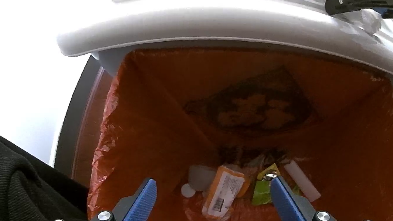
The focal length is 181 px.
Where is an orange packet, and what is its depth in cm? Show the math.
Location: (225, 193)
Edge pixels: (206, 217), (237, 166)
Size in the image = sqrt((237 - 206)**2 + (217 - 166)**2) = 60 px
Real size ~ 12.9 cm
Depth = focal length * real size / size in the image = 181 * 12.9 / 60 = 38.9 cm
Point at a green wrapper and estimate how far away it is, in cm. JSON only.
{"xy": [261, 193], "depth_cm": 36.4}
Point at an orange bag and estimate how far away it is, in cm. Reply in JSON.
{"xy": [360, 149], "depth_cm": 22.3}
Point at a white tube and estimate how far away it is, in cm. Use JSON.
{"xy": [301, 184], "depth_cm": 37.2}
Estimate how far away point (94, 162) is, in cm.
12.3
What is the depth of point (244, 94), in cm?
21.9
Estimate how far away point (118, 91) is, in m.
0.151
